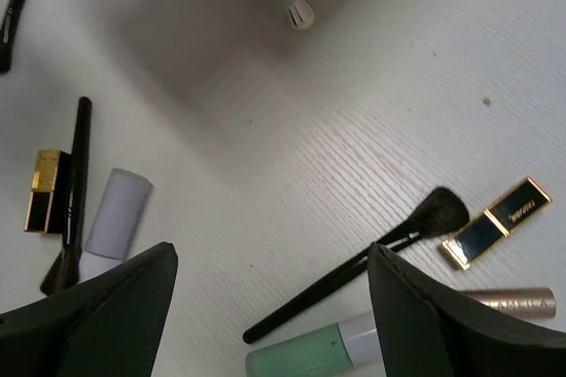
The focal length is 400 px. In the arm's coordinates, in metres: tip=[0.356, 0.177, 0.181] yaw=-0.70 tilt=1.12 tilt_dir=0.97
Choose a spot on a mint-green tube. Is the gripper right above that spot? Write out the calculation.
Mint-green tube: at (312, 356)
Where the gripper would land: (321, 276)
Error right in the image: about -0.005 m
Error up in the image: about -0.055 m
Image right, in the arm's axes = (cos(yaw), sin(yaw)) = (cos(-0.70), sin(-0.70)) = (0.765, -0.644)
Image up, in the arm's axes = (-sin(yaw), cos(yaw)) = (0.644, 0.765)
Move = error right * image right + error up * image up = -0.005 * (0.765, -0.644) + (-0.055) * (0.644, 0.765) = (-0.039, -0.039) m
New position = tip + move = (0.356, 0.177) + (-0.039, -0.039) = (0.317, 0.138) m
Distance to move = sqrt((-0.039)^2 + (-0.039)^2) = 0.055 m
Lined up (within 0.02 m)? 0.055 >= 0.02, so no
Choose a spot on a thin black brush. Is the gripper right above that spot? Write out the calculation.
Thin black brush: at (443, 213)
Where the gripper would land: (321, 276)
Error right in the image: about 0.089 m
Error up in the image: about 0.043 m
Image right, in the arm's axes = (cos(yaw), sin(yaw)) = (cos(-0.70), sin(-0.70)) = (0.765, -0.644)
Image up, in the arm's axes = (-sin(yaw), cos(yaw)) = (0.644, 0.765)
Move = error right * image right + error up * image up = 0.089 * (0.765, -0.644) + 0.043 * (0.644, 0.765) = (0.096, -0.024) m
New position = tip + move = (0.356, 0.177) + (0.096, -0.024) = (0.452, 0.153) m
Distance to move = sqrt(0.096^2 + (-0.024)^2) = 0.099 m
Lined up (within 0.02 m)? 0.099 >= 0.02, so no
